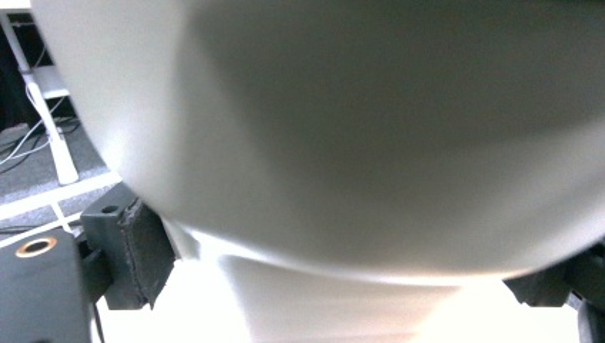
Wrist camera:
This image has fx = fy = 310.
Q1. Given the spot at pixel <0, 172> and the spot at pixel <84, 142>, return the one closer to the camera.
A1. the spot at pixel <0, 172>

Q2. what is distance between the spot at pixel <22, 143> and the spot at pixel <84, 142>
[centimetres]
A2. 29 cm

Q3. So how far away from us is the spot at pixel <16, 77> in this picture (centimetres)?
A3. 148 cm

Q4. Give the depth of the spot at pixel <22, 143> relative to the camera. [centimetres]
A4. 154 cm

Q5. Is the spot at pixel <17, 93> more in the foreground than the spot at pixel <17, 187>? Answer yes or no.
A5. no

